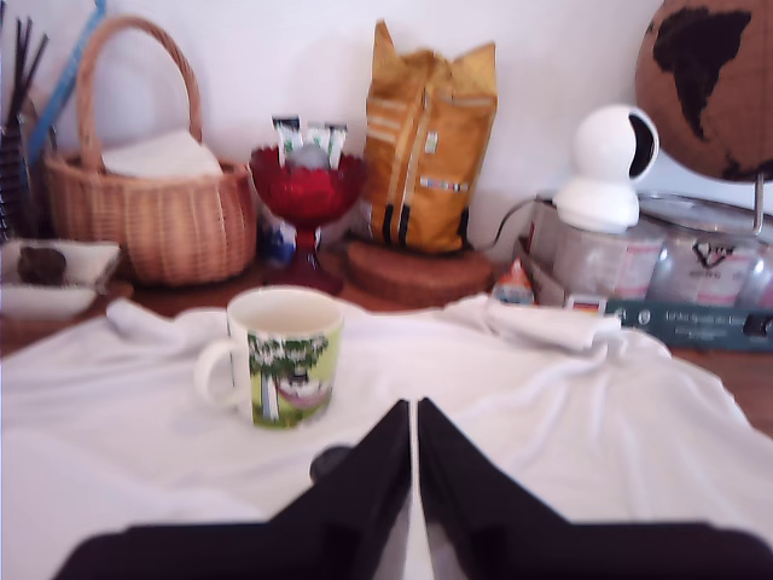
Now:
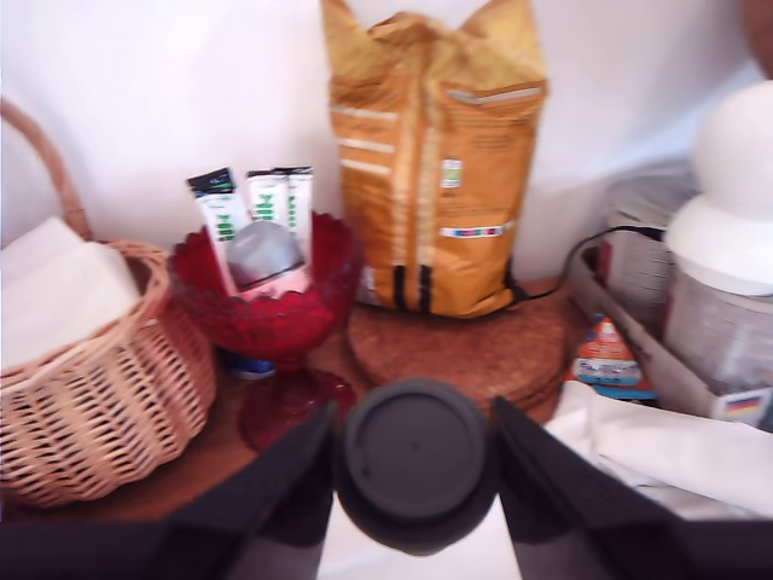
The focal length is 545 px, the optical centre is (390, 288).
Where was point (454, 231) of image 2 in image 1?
[428, 182]
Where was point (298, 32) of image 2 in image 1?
[357, 51]
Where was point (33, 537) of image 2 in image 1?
on the gripper
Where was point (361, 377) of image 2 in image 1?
[349, 277]
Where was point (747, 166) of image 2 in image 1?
[592, 149]
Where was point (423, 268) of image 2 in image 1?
[404, 207]
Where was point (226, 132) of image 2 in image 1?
[299, 103]
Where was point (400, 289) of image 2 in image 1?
[388, 222]
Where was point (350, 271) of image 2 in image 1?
[358, 177]
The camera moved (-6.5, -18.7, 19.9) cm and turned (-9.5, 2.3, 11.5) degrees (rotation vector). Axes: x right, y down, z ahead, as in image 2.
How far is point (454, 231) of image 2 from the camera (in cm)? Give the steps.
Match in image 1: (428, 182)
Lens distortion: small
Without the rotation = (428, 182) rotated by (9.5, -2.3, -11.5) degrees = (375, 81)
Disparity in y = 81 − 231 = -150 px
Pixels from centre = 81 − 288 = -207 px
Depth = (focal length × move down − pixels from centre × move ahead) / disparity = (545 × (-18.7) − (-207) × 19.9) / (-150) = (-10191.5 − (-4119.3)) / (-150) = -6072.2 / (-150) = 40.5 cm
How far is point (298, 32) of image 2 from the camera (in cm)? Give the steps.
Match in image 1: (357, 51)
Lens distortion: small
Without the rotation = (357, 51) rotated by (9.5, -2.3, -11.5) degrees = (270, -52)
Disparity in y = -52 − 32 = -84 px
Pixels from centre = -52 − 288 = -340 px
Depth = (focal length × move down − pixels from centre × move ahead) / disparity = (545 × (-18.7) − (-340) × 19.9) / (-84) = (-10191.5 − (-6766)) / (-84) = -3425.5 / (-84) = 40.8 cm
